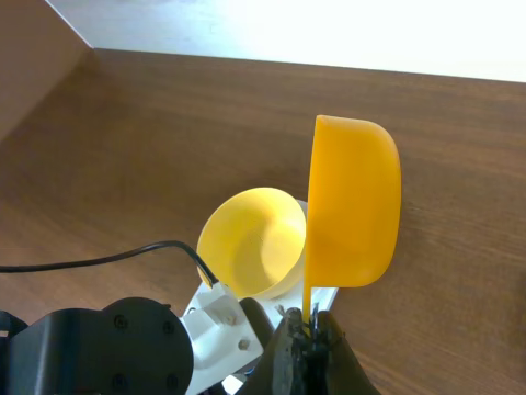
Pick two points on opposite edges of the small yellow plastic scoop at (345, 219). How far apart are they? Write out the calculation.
Physical size ≈ 2.7 cm
Edges: (307, 217), (398, 222)
Apparent size = sqrt((398 - 307)^2 + (222 - 217)^2) = 91 px
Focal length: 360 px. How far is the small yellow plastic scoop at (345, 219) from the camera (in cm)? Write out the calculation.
Depth = focal length * physical size / apparent size = 360 * 2.7 / 91 = 10.7 cm
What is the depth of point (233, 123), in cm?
59.0
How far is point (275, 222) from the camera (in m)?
0.404
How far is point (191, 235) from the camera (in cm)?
49.1
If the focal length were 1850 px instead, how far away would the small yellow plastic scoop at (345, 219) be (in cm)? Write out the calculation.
Depth = focal length * physical size / apparent size = 1850 * 2.7 / 91 = 54.9 cm
